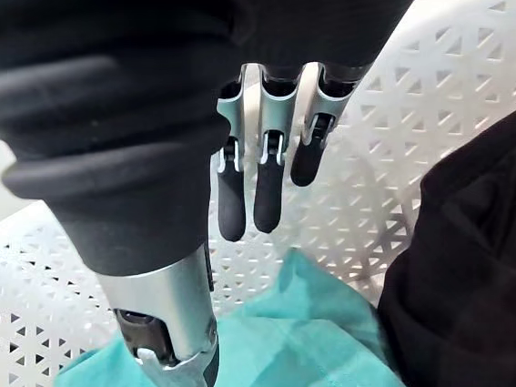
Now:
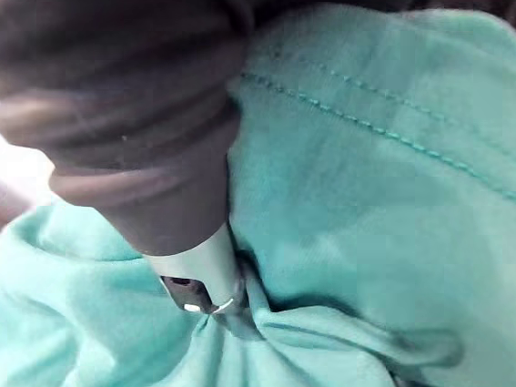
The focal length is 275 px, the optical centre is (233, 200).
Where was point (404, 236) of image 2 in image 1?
out of view
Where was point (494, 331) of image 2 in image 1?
out of view
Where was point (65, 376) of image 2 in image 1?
out of view
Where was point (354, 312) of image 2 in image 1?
out of view
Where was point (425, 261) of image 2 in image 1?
out of view
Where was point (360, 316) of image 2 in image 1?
out of view
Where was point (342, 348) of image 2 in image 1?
out of view
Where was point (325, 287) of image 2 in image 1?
out of view
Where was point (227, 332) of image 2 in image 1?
out of view
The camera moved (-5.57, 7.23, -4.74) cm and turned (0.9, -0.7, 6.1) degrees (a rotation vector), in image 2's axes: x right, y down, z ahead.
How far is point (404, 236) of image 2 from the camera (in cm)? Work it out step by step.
Match in image 1: out of view, so can't triangulate
Depth by eye ≈ 9.0 cm
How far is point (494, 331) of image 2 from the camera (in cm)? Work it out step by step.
Match in image 1: out of view, so can't triangulate
Depth by eye ≈ 9.5 cm
